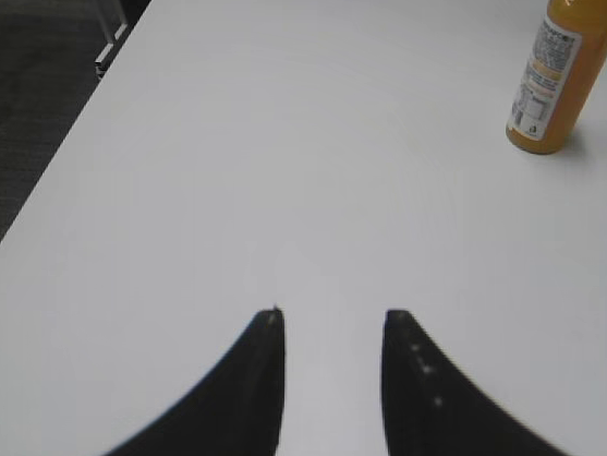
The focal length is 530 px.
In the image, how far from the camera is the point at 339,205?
17.57 inches

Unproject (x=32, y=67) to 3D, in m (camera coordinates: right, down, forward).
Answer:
(-0.818, -0.487, 1.646)

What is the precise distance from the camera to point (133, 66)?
1.934 feet

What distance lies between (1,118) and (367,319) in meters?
1.469

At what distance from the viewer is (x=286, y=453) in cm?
33.1

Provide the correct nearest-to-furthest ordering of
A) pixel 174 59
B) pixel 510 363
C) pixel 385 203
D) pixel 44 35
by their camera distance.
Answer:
pixel 510 363 < pixel 385 203 < pixel 174 59 < pixel 44 35

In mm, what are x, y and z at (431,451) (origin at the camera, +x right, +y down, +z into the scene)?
(17, 30, 74)

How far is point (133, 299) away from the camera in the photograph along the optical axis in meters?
0.405

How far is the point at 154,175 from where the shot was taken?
19.02 inches

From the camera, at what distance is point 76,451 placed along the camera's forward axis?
34.2 centimetres

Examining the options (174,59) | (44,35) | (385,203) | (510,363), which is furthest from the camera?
(44,35)

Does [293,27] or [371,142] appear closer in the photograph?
[371,142]

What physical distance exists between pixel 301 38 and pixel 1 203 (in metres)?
1.017

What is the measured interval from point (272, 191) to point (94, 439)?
224 mm

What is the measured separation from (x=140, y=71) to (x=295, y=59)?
6.65 inches

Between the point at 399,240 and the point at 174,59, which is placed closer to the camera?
the point at 399,240

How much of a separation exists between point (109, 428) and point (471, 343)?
0.241m

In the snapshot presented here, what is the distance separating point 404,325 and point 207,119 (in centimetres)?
44.9

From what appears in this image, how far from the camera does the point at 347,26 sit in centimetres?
60.9

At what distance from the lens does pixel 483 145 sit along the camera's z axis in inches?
18.76

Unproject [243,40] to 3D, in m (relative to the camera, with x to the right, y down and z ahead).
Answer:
(-0.068, -0.213, 0.606)

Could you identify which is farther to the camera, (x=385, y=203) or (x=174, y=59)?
(x=174, y=59)

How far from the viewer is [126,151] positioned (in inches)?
19.92
